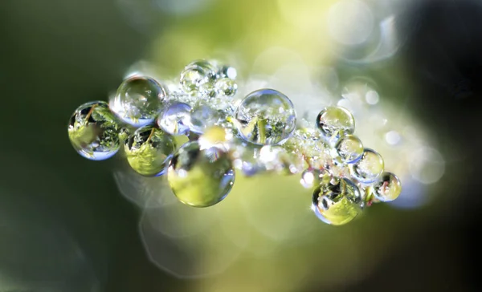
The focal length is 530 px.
Query: Quick question, how long is the cluster of water droplets at <232, 139>? Answer in mm. Leave out the unit.
Result: 13
Query: Find the depth of the cluster of water droplets at <232, 139>. Answer in mm. Leave out the unit.
Result: 22
Query: What is the direct line distance between the transparent sphere at <201, 175> and the cluster of water droplets at <232, 139>? Answer in mm. Leave out the unit.
Result: 3
Query: How far is the transparent sphere at <201, 175> from me, looking through this camera? Answer in mm. Leave out the unit.
Result: 19
